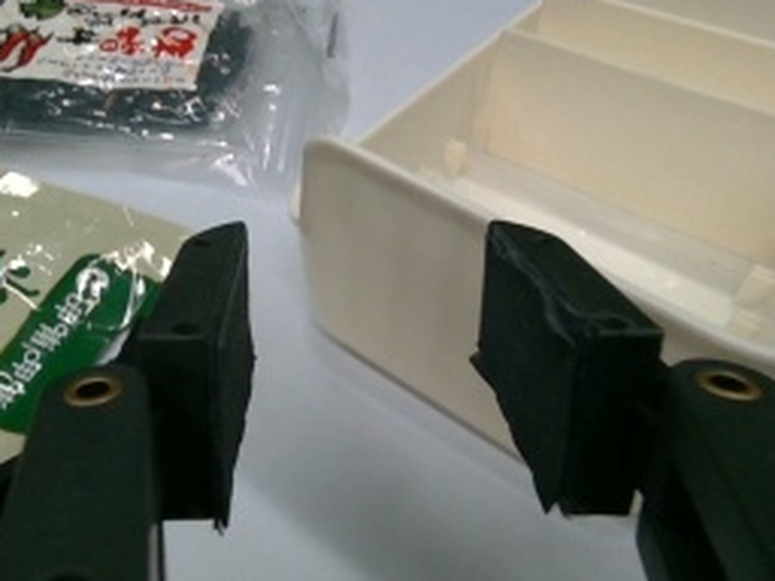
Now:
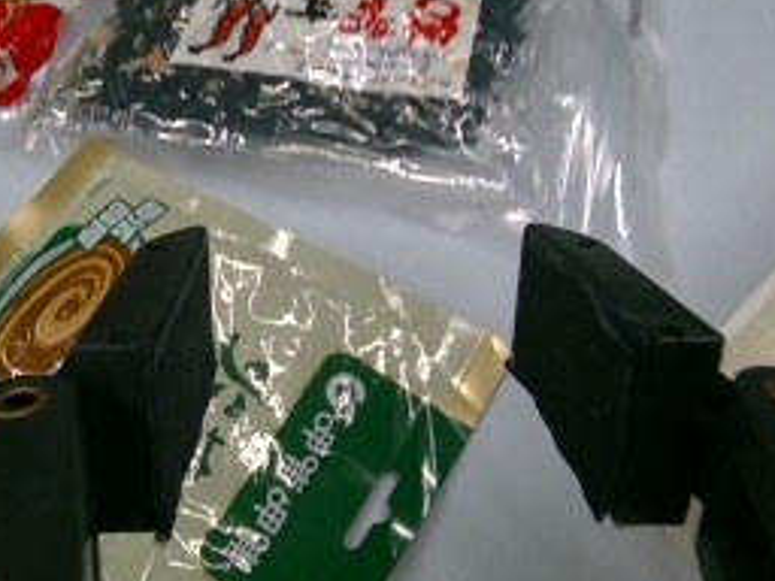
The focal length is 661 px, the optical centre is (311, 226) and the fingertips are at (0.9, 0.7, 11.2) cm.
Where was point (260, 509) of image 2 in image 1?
[17, 365]
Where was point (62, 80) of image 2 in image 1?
out of view
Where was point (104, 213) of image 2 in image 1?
out of view
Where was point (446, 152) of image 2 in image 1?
[179, 123]
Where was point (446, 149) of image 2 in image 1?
[180, 121]
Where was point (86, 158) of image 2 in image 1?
out of view
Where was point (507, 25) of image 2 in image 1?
[229, 44]
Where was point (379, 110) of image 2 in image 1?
[129, 99]
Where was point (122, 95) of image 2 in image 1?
out of view
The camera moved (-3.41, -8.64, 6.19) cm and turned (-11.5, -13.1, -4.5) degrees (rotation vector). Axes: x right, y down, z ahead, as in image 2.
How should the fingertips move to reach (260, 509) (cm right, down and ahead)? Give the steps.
In image 1: (17, 365)
Lens distortion: small
With the camera's turn undone = (17, 365) rotated by (11.5, 13.1, 4.5) degrees = (184, 209)
Parallax in y = 209 - 509 = -300 px
Pixels from centre = 209 - 226 = -17 px
Depth = (focal length * move down - pixels from centre * move ahead) / parallax = (661 * (-8.64) - (-17) * 6.19) / (-300) = (-5711.04 - (-105.23)) / (-300) = -5605.81 / (-300) = 18.7 cm
Right of the camera = (x - centre x) * depth / focal length = (260 - 311) * 18.7 / 661 = -1.4 cm
Down from the camera = (y - centre y) * depth / focal length = (509 - 226) * 18.7 / 661 = 8.0 cm
Offset = (right, down, depth) - fingertips = (-1.4, 8.0, 18.7) - (0.9, 0.7, 11.2) = (-2.3, 7.3, 7.5) cm
Between the fingers? no
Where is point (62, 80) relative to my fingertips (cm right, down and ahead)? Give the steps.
In image 1: out of view, so can't triangulate
Depth: about 28.8 cm
Right of the camera = (x - centre x) * depth / focal length = (62 - 311) * 28.8 / 661 = -10.8 cm
Down from the camera = (y - centre y) * depth / focal length = (80 - 226) * 28.8 / 661 = -6.4 cm
Offset = (right, down, depth) - fingertips = (-10.8, -6.4, 28.8) - (0.9, 0.7, 11.2) = (-11.7, -7.1, 17.6) cm
Between the fingers? no
